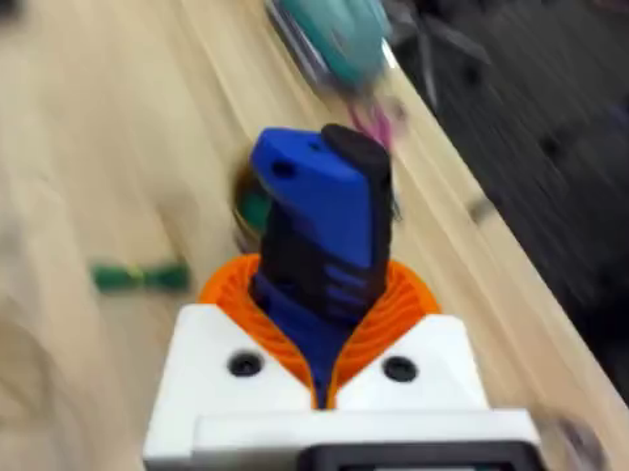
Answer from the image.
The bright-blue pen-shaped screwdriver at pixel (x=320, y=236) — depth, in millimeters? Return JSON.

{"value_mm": 150}

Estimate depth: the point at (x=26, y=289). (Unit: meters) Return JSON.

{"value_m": 0.482}

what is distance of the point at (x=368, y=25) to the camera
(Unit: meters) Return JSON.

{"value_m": 0.608}

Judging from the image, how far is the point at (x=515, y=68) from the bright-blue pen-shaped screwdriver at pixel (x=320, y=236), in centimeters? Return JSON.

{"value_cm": 222.7}

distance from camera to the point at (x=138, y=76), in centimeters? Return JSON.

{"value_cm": 61.3}

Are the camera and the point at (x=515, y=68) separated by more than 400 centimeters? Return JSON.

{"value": false}

